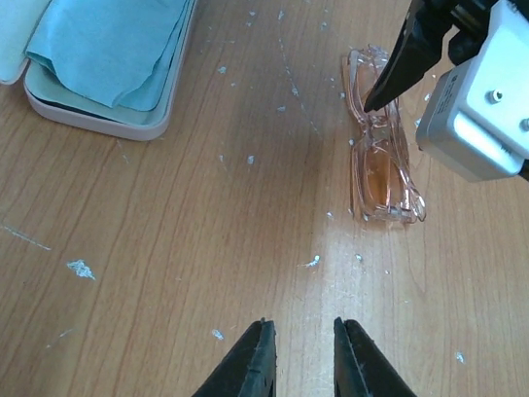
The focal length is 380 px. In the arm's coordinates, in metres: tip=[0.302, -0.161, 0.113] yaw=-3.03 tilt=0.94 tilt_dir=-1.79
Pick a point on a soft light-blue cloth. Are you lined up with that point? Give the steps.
Soft light-blue cloth: pixel (107, 33)
Where the gripper would land if it went straight down: (217, 363)
Offset right in the picture ≈ -0.082 m
Offset up in the picture ≈ 0.172 m
Picture right, in the arm's axes = (cos(yaw), sin(yaw)) = (cos(-3.03), sin(-3.03)) = (-0.994, -0.111)
Picture up, in the arm's axes = (-sin(yaw), cos(yaw)) = (0.111, -0.994)
Move = offset right · picture right + offset up · picture up = -0.082 · (-0.994, -0.111) + 0.172 · (0.111, -0.994) = (0.101, -0.162) m
New position = tip + move = (0.302, -0.161) + (0.101, -0.162) = (0.403, -0.323) m
Distance to move = √(0.101² + (-0.162)²) = 0.191 m
Lined up (within 0.02 m)? 0.191 ≥ 0.02, so no
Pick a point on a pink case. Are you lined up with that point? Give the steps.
Pink case: pixel (140, 131)
Where the gripper would land if it went straight down: (217, 363)
Offset right in the picture ≈ -0.054 m
Offset up in the picture ≈ 0.111 m
Picture right, in the arm's axes = (cos(yaw), sin(yaw)) = (cos(-3.03), sin(-3.03)) = (-0.994, -0.111)
Picture up, in the arm's axes = (-sin(yaw), cos(yaw)) = (0.111, -0.994)
Move = offset right · picture right + offset up · picture up = -0.054 · (-0.994, -0.111) + 0.111 · (0.111, -0.994) = (0.066, -0.104) m
New position = tip + move = (0.302, -0.161) + (0.066, -0.104) = (0.368, -0.265) m
Distance to move = √(0.066² + (-0.104)²) = 0.123 m
Lined up (within 0.02 m)? 0.123 ≥ 0.02, so no
